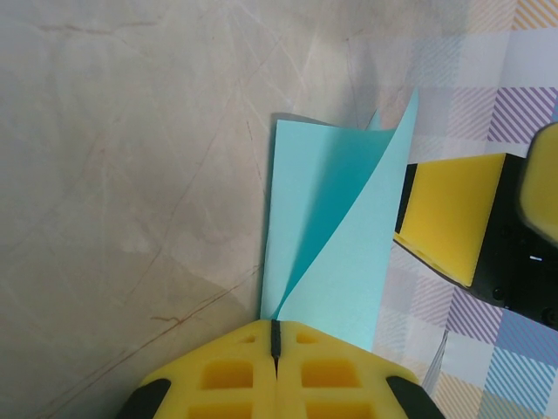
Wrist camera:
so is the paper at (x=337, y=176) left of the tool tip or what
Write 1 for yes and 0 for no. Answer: 0
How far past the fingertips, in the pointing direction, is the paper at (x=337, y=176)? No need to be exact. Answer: About 3 cm.
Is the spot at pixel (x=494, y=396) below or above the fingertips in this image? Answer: Below.
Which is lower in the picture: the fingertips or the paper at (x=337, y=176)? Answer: The fingertips.
